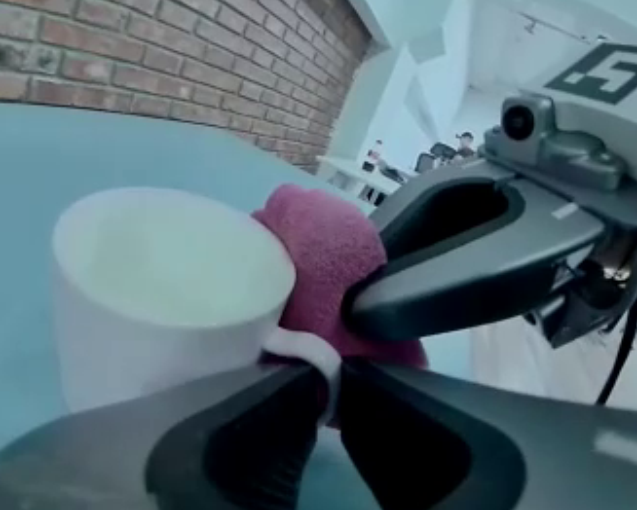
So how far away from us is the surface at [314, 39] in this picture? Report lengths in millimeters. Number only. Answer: 963
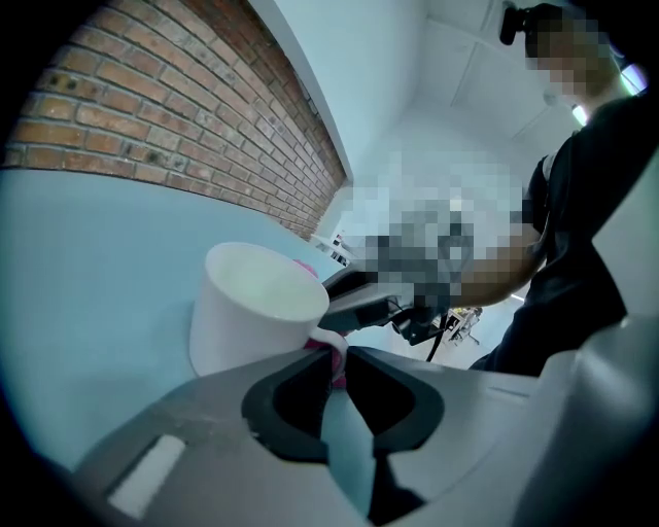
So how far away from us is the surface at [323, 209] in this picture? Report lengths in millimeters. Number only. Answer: 1525
